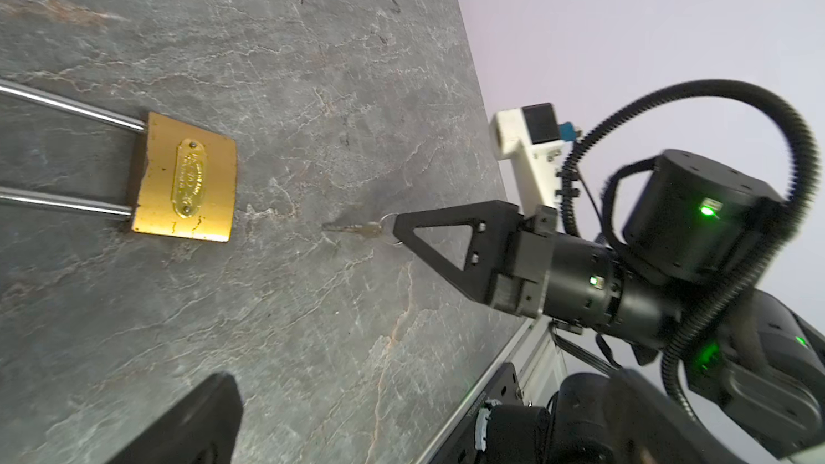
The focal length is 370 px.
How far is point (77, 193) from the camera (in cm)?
16.3
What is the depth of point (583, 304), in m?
0.240
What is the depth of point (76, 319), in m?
0.153
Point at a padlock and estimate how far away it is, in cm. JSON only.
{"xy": [188, 167], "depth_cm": 18.9}
